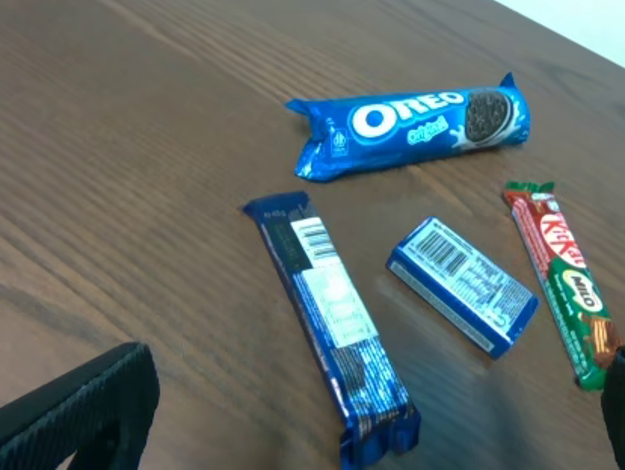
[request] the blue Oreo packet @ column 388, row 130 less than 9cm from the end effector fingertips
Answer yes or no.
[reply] No
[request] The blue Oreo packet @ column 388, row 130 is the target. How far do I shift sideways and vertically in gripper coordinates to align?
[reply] Right 0.7cm, down 2.2cm
